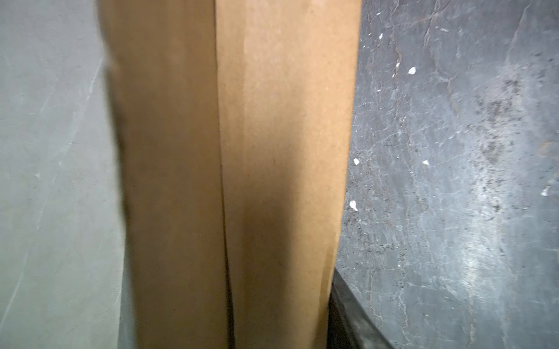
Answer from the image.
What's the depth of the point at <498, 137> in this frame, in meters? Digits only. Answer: 0.190
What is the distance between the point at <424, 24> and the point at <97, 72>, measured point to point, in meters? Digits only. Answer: 0.598
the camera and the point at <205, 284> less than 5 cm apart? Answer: no
